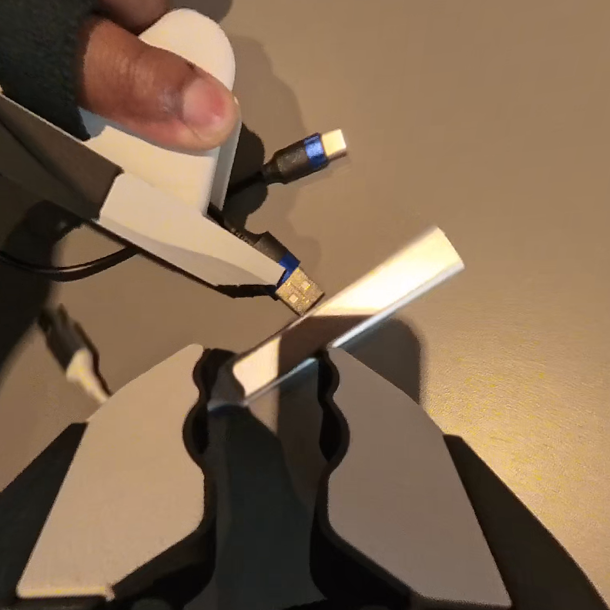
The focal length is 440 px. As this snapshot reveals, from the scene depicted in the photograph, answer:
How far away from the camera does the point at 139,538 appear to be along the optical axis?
62 millimetres

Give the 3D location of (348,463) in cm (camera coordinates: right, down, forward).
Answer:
(0.8, 3.2, 8.3)

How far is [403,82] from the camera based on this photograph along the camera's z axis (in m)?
0.172

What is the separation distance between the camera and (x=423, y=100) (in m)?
0.168

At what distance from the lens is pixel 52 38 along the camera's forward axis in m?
0.101

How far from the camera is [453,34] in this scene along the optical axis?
172 millimetres

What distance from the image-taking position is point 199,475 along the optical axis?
2.97 inches

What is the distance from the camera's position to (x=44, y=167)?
104 millimetres

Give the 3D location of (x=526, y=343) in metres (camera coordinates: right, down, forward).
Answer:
(0.066, 0.014, 0.140)

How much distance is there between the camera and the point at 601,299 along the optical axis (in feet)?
0.456

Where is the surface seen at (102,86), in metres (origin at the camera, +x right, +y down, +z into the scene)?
(-0.049, -0.050, 0.109)

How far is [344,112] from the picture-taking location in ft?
0.572

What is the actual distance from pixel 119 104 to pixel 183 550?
103mm

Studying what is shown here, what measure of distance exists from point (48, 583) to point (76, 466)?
0.024m
